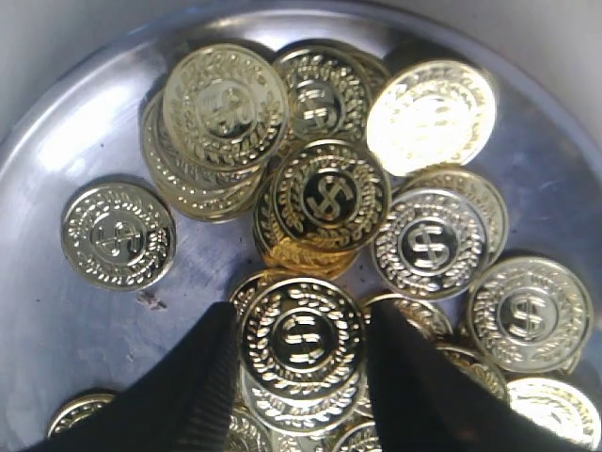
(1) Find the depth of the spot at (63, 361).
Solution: Approximately 15.0 centimeters
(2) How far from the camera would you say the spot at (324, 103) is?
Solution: Approximately 13.0 centimeters
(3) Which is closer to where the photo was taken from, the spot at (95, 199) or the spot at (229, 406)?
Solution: The spot at (229, 406)
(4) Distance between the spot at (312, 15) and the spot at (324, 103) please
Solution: Approximately 2.3 centimeters
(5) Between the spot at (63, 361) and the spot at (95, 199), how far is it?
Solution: Approximately 5.5 centimeters
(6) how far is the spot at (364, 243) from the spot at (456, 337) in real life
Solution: Approximately 4.1 centimeters
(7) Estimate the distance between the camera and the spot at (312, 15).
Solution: Approximately 12.1 centimeters
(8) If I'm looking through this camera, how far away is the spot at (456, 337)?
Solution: Approximately 14.2 centimeters
